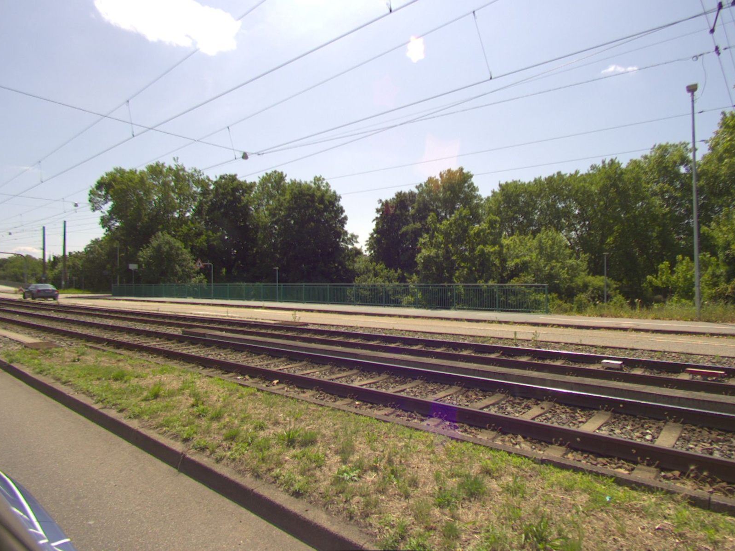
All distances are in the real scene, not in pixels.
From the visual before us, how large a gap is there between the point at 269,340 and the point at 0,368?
4.81m

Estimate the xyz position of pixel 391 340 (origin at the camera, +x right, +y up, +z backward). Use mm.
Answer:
(595, -1593, -11524)

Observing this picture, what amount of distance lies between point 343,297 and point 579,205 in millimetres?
39830

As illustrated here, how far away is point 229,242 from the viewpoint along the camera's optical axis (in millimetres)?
63570

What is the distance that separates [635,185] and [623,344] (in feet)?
206

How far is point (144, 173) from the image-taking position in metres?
59.2

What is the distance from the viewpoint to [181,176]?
64125 millimetres

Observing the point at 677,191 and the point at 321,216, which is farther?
the point at 677,191

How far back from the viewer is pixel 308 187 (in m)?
60.5

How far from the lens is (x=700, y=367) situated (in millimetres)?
6820

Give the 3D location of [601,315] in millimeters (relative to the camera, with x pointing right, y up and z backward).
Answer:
(9842, -1625, -18863)

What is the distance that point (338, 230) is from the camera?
5834 centimetres

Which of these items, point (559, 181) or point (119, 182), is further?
point (559, 181)

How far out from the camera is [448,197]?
63786 mm

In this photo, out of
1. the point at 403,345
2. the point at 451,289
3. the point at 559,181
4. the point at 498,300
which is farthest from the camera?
the point at 559,181

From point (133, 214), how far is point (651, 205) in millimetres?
71065

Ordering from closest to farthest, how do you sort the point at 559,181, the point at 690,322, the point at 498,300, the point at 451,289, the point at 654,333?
the point at 654,333
the point at 690,322
the point at 498,300
the point at 451,289
the point at 559,181

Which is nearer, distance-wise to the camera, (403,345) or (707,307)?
(403,345)

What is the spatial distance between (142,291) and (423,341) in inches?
1847

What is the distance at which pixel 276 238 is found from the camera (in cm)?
6273

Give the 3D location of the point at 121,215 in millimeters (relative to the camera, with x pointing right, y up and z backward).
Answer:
(-32342, 7706, -61657)

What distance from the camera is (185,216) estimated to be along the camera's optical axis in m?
62.2

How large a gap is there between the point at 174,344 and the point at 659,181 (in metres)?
80.7
